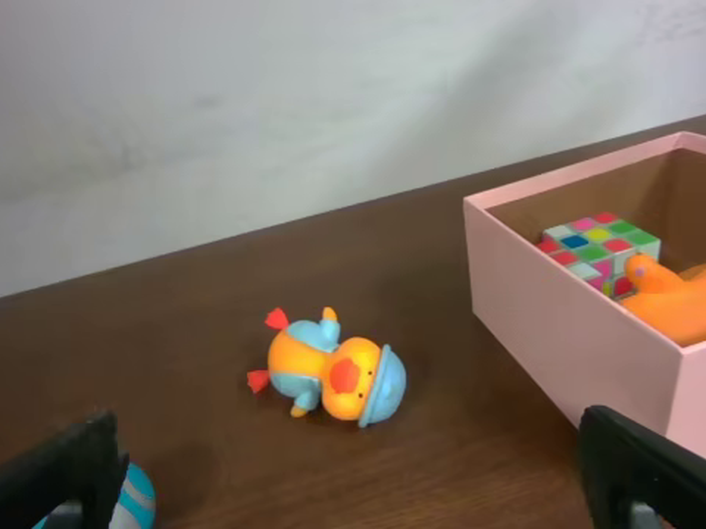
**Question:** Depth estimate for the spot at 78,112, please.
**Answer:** 53.1 cm

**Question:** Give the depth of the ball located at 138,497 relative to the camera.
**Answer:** 25.8 cm

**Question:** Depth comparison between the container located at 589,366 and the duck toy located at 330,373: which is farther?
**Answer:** The duck toy

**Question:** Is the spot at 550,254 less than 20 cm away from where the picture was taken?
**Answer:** Nope

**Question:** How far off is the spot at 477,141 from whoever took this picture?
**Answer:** 62.2 cm

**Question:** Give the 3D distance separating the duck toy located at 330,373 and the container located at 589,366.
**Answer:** 14.8 cm

